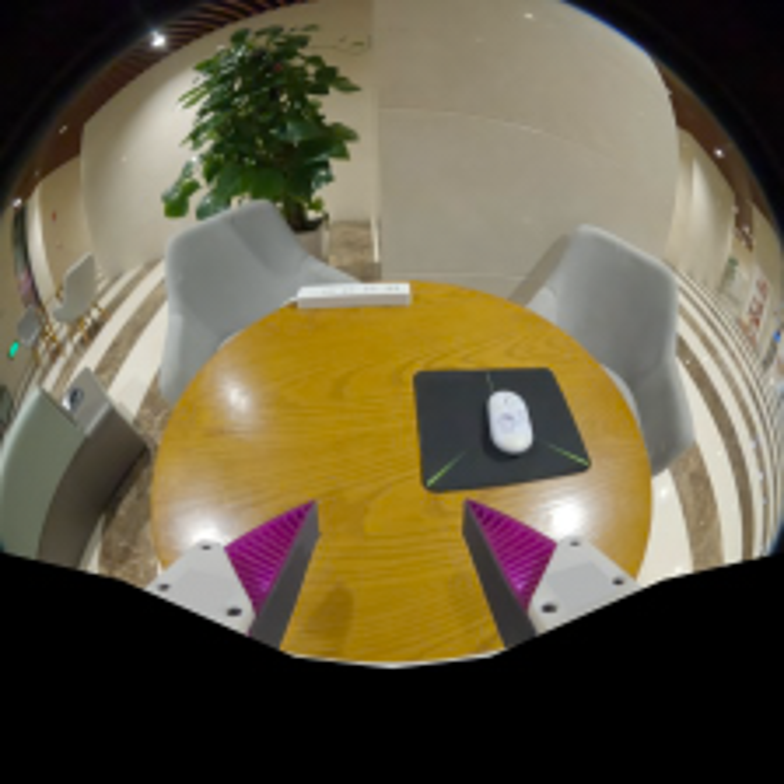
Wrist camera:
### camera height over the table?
around 359 mm

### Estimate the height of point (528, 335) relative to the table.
around 0 mm

